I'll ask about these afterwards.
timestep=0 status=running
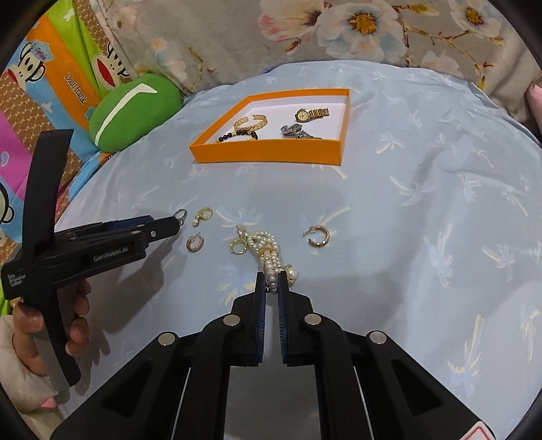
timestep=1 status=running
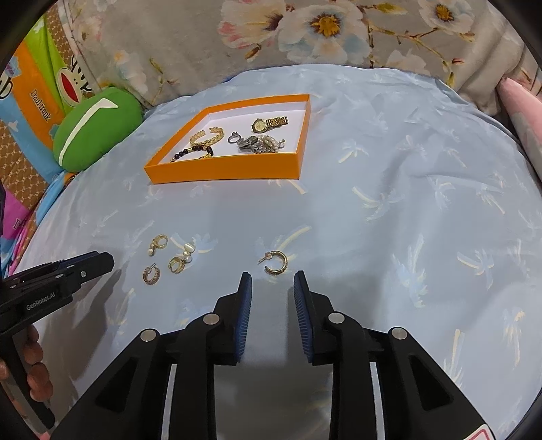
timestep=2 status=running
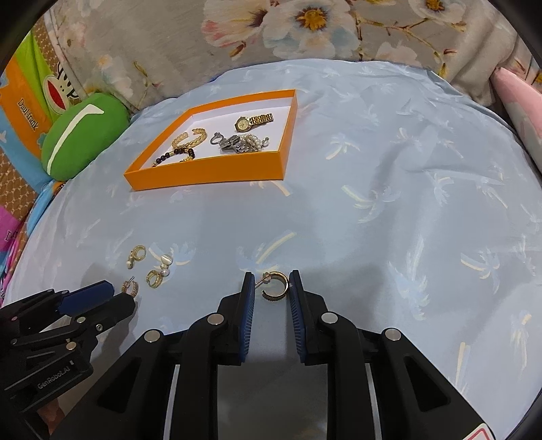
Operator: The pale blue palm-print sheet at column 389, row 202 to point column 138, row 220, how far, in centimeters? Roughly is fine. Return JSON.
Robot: {"value_cm": 24}
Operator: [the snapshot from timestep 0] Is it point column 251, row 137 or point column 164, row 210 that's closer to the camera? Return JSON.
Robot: {"value": "point column 164, row 210"}
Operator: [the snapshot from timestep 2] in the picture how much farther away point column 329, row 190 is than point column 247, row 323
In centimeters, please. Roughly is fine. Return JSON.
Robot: {"value_cm": 9}
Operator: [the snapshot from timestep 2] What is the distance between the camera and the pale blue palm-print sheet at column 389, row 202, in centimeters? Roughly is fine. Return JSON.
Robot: {"value_cm": 15}
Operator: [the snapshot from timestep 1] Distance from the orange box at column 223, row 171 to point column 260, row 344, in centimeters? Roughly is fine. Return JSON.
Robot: {"value_cm": 18}
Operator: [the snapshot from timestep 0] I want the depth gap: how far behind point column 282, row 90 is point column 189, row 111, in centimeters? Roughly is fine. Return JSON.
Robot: {"value_cm": 7}
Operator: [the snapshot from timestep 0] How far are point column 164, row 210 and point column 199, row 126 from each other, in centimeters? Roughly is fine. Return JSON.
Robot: {"value_cm": 27}
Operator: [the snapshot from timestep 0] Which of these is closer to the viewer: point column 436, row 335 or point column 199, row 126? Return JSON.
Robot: {"value": "point column 436, row 335"}
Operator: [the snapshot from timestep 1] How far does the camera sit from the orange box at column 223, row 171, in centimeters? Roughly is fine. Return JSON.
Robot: {"value_cm": 22}
